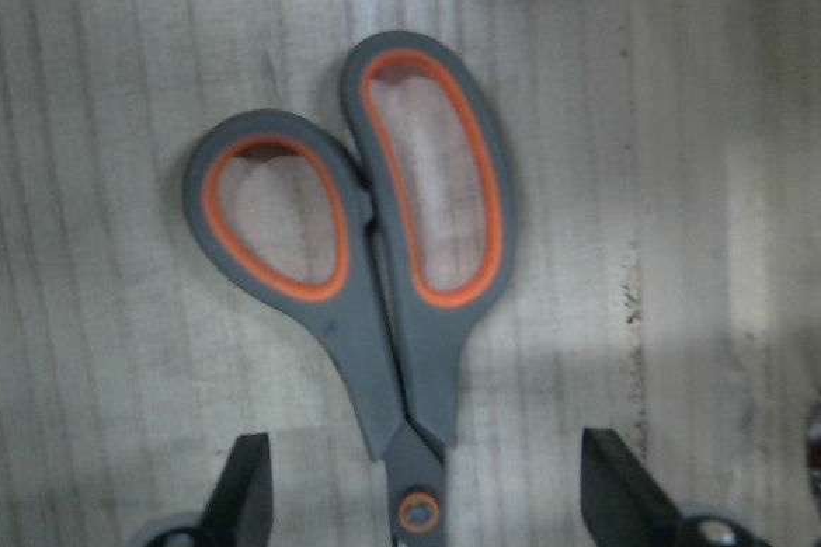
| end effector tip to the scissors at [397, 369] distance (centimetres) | 2 |
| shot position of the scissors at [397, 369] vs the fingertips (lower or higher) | higher |
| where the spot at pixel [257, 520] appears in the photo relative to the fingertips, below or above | below |
